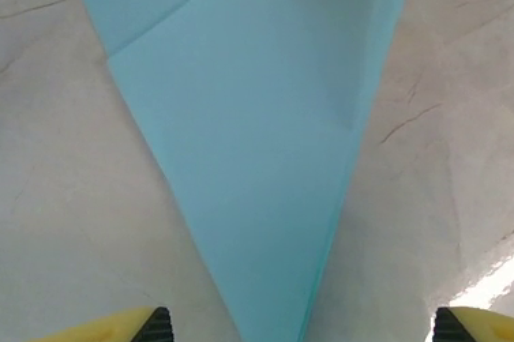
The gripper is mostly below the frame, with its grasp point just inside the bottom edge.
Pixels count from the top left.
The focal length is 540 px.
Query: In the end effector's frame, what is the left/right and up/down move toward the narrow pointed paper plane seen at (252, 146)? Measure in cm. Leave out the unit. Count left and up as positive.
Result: [+1.2, +1.1]
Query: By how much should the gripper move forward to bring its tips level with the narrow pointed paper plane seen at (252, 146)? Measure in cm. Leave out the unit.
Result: 5.1
